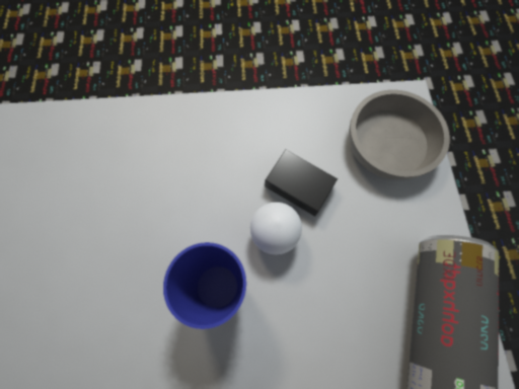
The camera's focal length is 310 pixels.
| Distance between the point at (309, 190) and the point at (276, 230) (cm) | 5.6 |
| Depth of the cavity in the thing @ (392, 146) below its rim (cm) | 2.0 |
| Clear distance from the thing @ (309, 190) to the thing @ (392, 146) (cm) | 2.9 |
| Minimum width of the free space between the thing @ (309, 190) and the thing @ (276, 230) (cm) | 1.1 |
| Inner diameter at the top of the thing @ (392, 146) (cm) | 8.1 |
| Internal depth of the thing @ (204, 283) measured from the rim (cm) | 6.5 |
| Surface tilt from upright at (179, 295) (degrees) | 6 |
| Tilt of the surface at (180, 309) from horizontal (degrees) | 86 |
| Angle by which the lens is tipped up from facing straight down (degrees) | 18 |
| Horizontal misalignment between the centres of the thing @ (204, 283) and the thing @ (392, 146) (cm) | 21.3 |
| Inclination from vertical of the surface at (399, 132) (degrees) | 90 |
